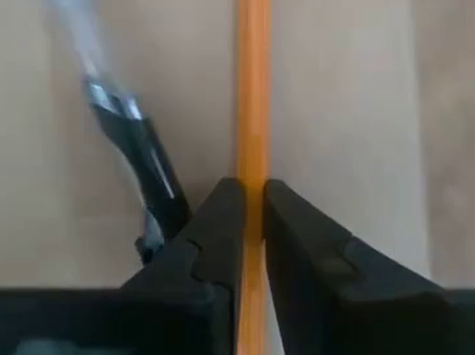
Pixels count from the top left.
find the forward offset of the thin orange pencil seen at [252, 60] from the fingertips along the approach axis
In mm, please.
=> 6
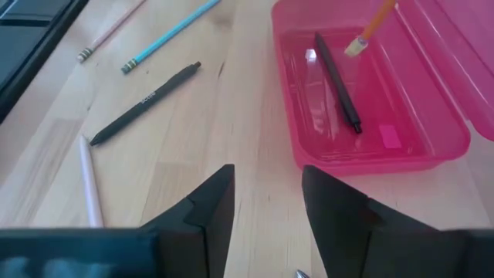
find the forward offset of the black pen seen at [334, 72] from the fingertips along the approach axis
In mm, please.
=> 185
